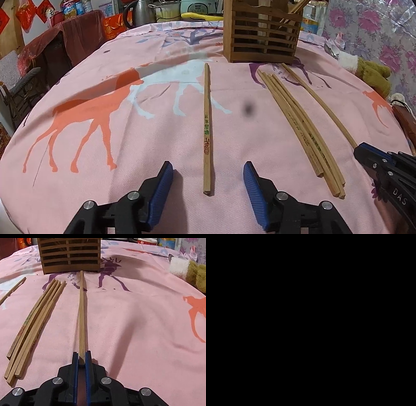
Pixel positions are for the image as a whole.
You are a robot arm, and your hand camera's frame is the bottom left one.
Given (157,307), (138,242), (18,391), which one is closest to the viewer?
(18,391)

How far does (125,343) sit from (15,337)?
0.136 metres

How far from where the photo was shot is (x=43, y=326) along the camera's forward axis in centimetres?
15.3

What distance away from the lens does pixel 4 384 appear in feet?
0.291

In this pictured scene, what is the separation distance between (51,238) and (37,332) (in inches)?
8.50

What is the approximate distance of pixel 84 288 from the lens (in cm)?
22.5

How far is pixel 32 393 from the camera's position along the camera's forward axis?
6.3 centimetres

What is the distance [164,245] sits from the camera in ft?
2.013

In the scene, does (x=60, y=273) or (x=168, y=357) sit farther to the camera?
(x=60, y=273)

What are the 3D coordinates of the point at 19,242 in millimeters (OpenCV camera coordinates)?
(-1328, -1347, 1490)

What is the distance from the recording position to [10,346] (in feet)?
0.407

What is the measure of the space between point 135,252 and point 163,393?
51.4 centimetres

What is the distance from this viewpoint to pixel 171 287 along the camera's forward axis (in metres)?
0.249

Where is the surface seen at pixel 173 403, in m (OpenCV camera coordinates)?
(0.071, 0.075, 0.090)

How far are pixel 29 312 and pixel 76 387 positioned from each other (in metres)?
0.149

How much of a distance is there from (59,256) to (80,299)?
0.144 metres

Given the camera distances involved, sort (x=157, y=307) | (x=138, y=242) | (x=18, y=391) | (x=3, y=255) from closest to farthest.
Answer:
1. (x=18, y=391)
2. (x=157, y=307)
3. (x=138, y=242)
4. (x=3, y=255)

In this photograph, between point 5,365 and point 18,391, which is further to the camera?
point 5,365

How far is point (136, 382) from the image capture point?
4.25 inches

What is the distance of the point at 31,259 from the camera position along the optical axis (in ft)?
1.293

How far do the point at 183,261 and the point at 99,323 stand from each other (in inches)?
11.46

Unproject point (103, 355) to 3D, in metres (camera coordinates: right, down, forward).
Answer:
(0.001, 0.033, 0.125)

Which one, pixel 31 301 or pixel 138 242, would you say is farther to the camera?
pixel 138 242
